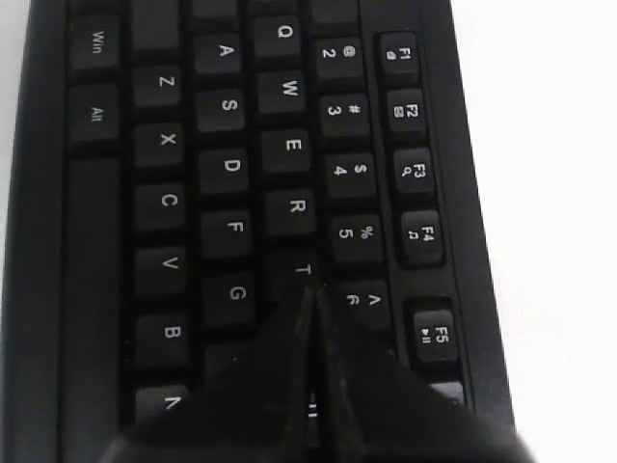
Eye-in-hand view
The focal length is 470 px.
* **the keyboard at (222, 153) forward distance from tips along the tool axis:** 4 cm
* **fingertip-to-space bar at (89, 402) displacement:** Left: 6 cm, down: 2 cm, forward: 0 cm
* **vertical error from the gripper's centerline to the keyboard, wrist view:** Up: 4 cm
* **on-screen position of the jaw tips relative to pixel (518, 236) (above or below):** Below
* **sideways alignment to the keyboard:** Left: 3 cm
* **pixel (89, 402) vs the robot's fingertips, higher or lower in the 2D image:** Lower
